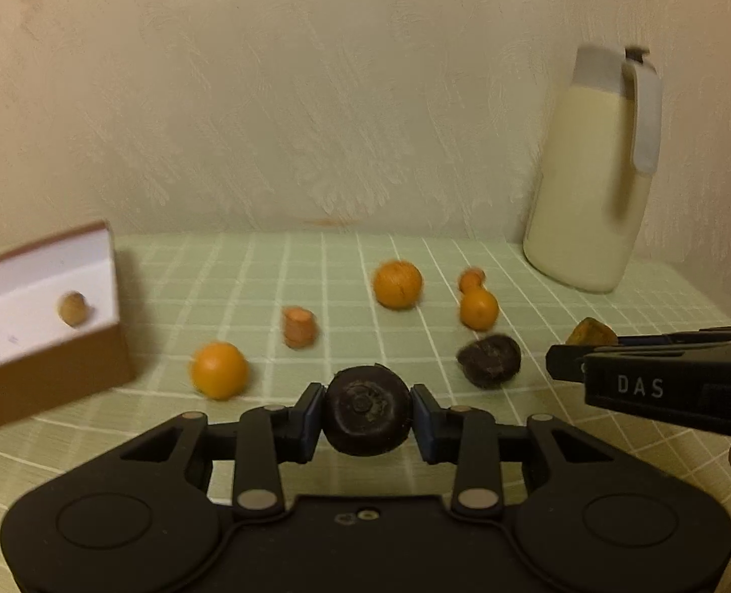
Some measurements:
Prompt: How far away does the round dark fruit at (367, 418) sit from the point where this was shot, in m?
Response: 0.130

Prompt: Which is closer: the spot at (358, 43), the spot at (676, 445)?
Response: spot at (676, 445)

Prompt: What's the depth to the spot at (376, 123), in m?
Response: 0.391

